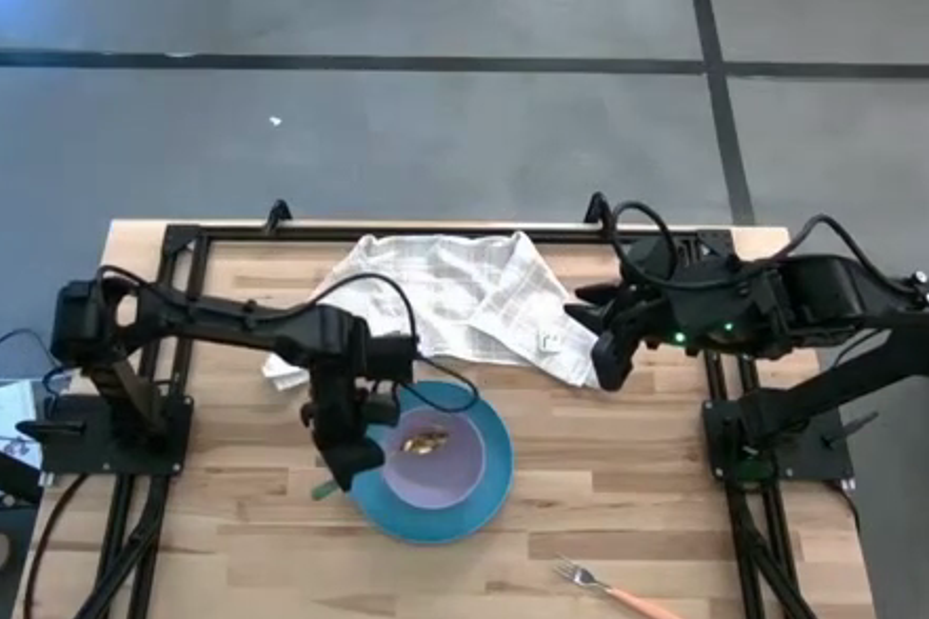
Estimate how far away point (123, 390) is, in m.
0.817
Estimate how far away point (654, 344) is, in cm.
67.3
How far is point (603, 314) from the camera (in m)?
0.657
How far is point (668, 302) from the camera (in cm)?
62.5
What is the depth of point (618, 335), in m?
0.631
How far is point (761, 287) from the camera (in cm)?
53.2
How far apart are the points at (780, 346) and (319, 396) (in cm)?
51.9
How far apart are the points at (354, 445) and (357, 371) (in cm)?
9.1
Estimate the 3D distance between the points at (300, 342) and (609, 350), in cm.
33.5
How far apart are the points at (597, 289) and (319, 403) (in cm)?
36.3
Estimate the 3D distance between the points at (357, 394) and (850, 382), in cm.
59.8
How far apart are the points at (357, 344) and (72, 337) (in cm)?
30.5
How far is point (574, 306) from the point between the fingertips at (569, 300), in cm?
2.5
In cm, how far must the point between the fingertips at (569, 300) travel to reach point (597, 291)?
3.1
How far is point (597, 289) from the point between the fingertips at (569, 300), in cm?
3.3
